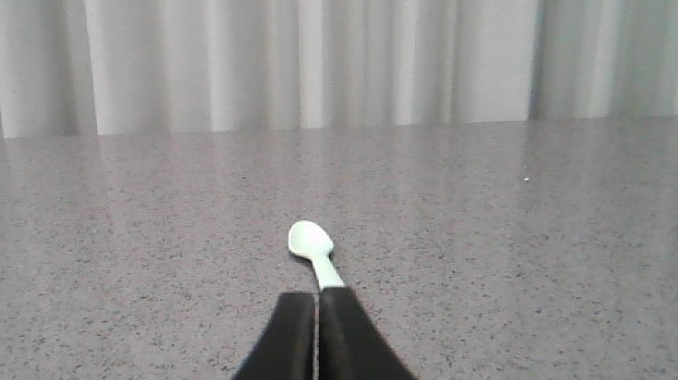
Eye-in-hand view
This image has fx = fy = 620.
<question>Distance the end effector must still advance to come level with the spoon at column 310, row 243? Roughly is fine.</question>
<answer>Approximately 0.30 metres.</answer>
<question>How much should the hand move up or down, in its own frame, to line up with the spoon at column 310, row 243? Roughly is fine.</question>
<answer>0.14 metres down.</answer>
